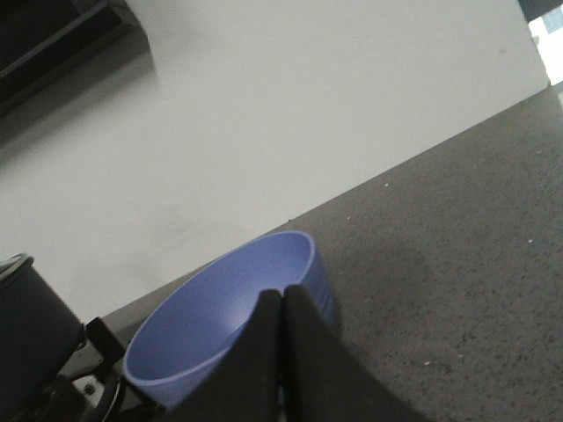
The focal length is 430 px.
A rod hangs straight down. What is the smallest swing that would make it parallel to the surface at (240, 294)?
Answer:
17°
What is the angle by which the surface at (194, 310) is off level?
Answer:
74°
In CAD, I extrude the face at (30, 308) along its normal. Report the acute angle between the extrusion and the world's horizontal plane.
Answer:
5°
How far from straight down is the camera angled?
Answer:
74°
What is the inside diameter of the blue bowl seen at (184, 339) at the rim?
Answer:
13.9 cm
